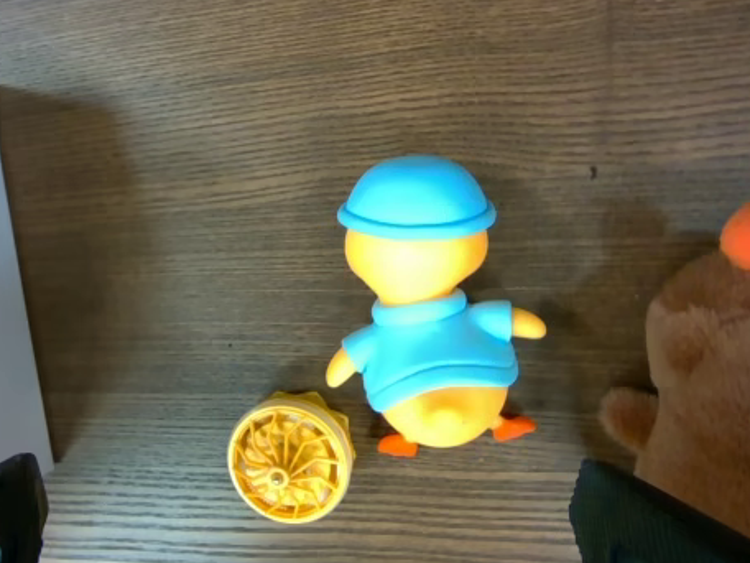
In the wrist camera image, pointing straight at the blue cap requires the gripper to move up.
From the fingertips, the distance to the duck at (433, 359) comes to 9 cm.
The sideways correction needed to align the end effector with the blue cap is 3 cm right.
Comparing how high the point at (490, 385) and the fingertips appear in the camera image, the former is higher.
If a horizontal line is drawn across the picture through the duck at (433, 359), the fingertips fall below it.
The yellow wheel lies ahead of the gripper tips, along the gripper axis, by 10 cm.
